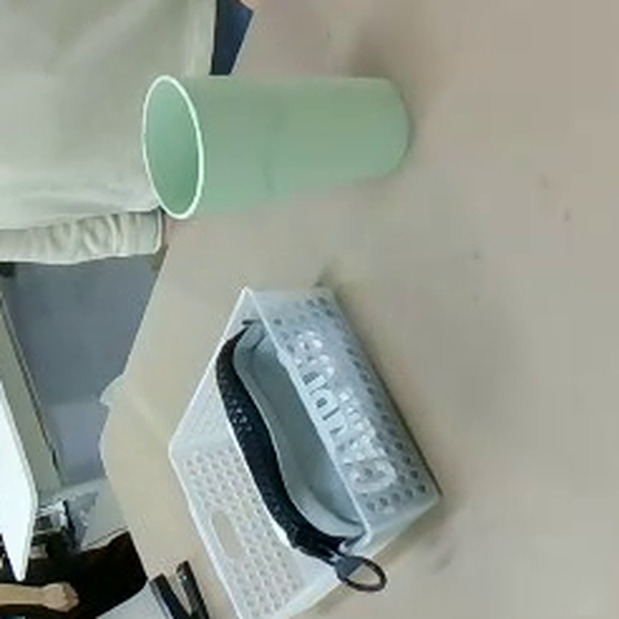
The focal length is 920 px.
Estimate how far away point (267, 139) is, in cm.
48.3
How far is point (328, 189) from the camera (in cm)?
64.0
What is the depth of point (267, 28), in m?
0.66
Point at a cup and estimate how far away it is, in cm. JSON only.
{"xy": [285, 147], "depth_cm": 49.1}
